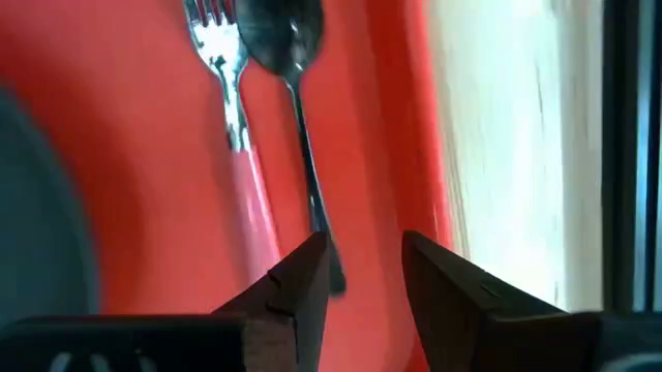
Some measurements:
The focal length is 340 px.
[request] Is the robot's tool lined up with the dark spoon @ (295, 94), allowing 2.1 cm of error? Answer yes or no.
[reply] No
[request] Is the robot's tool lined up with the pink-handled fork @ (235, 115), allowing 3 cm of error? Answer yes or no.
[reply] No
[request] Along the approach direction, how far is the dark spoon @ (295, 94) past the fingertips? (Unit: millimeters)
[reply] 75 mm
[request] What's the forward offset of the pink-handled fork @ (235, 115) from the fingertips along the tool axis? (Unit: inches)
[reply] 2.5 in
